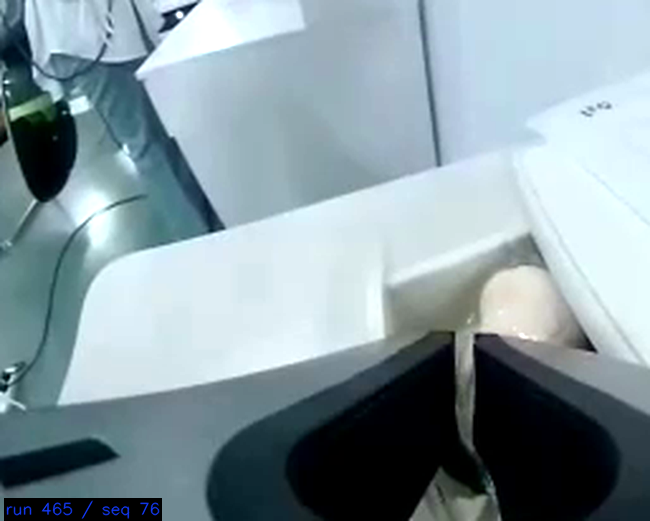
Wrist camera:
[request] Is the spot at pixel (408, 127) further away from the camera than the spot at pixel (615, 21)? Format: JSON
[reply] {"value": true}
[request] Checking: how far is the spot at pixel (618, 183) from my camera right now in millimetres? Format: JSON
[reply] {"value_mm": 109}
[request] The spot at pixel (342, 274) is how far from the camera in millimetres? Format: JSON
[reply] {"value_mm": 251}
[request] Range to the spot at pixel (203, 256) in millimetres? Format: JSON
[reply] {"value_mm": 306}
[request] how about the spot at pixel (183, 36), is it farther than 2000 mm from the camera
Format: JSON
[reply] {"value": false}
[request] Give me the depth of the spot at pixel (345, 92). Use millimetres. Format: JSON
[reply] {"value_mm": 791}
